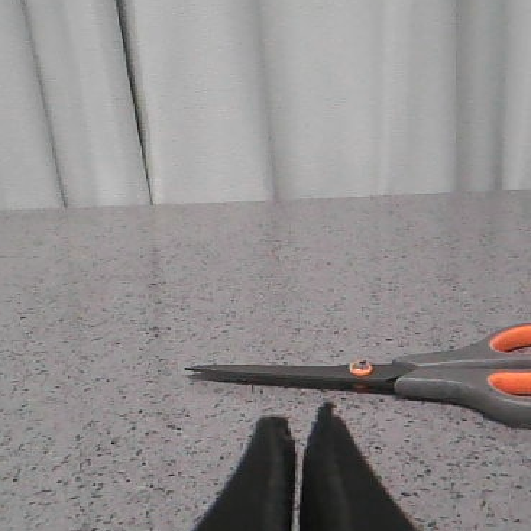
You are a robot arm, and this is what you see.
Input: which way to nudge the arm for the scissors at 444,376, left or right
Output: Should be right.
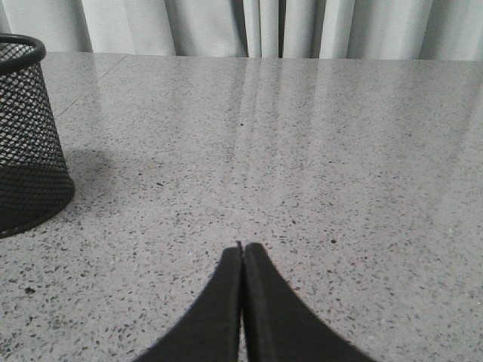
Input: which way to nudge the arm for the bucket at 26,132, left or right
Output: Should be left.
